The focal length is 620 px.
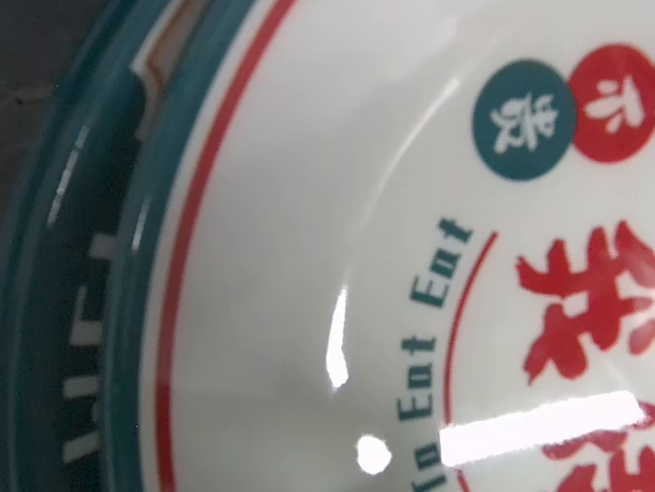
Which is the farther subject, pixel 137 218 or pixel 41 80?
pixel 41 80

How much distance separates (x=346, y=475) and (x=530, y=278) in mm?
45

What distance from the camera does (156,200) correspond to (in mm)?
81

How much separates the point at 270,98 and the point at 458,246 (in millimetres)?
40

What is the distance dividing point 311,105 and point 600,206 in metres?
0.055

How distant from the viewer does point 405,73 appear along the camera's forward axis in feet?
0.313

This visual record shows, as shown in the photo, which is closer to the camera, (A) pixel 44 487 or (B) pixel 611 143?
(A) pixel 44 487

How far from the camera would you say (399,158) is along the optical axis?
0.099m

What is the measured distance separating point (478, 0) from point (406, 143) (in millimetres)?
23

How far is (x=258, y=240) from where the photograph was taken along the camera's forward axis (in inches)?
3.55

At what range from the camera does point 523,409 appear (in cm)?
11.2

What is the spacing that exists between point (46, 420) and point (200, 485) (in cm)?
2.3

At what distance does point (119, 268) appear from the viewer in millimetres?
81

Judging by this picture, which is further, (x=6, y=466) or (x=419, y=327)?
(x=419, y=327)

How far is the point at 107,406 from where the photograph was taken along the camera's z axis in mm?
82

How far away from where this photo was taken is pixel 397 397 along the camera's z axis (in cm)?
10.6

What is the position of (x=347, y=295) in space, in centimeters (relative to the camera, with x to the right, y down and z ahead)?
(0.3, 0.8, 10.0)

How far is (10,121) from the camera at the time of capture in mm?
112

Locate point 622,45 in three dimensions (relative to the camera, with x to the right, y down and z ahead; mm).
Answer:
(49, -31, 103)

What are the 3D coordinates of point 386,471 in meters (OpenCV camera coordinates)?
(0.010, 0.037, 0.107)

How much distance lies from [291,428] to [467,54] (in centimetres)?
6.2
